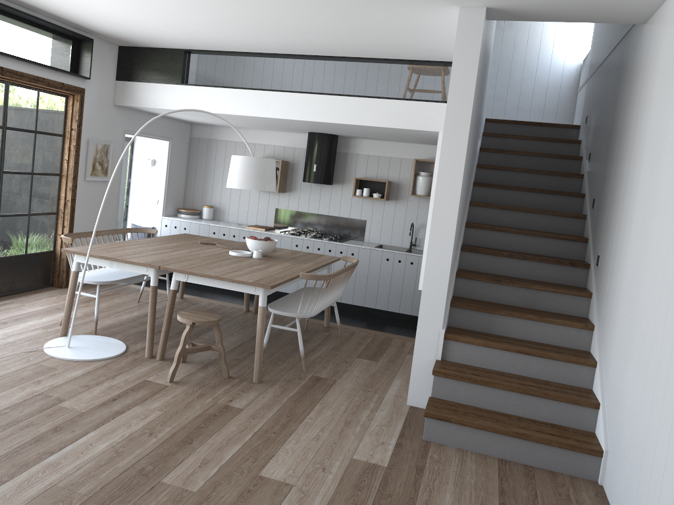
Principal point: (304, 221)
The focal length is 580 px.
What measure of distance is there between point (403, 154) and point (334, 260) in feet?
8.27

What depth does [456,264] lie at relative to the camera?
4664 millimetres

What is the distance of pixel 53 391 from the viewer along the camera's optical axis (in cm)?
378

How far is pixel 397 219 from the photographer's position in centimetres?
787

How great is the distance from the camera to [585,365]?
3875 millimetres

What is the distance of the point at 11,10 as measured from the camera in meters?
5.36

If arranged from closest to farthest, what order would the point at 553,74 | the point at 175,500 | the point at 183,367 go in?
the point at 175,500, the point at 183,367, the point at 553,74

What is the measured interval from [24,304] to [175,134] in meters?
3.46

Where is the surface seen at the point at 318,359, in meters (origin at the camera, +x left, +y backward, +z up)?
(-0.13, -5.05, -1.20)

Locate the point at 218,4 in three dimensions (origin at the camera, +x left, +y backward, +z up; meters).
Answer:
(0.69, -4.65, 1.73)

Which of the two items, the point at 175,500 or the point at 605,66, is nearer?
the point at 175,500

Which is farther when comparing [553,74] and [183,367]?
[553,74]

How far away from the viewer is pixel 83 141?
6540 millimetres

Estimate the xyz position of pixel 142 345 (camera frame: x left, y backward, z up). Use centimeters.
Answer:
(135, -489, -105)

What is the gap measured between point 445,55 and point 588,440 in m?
3.54

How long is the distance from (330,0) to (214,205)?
4.95 m

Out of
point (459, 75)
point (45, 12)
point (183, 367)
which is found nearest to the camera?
point (459, 75)

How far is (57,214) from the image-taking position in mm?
6508

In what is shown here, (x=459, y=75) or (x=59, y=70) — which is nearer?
(x=459, y=75)

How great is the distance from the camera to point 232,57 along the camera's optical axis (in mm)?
6542

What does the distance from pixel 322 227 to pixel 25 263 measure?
150 inches

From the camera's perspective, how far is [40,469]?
2.86 meters

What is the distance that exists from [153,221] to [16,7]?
3.62m
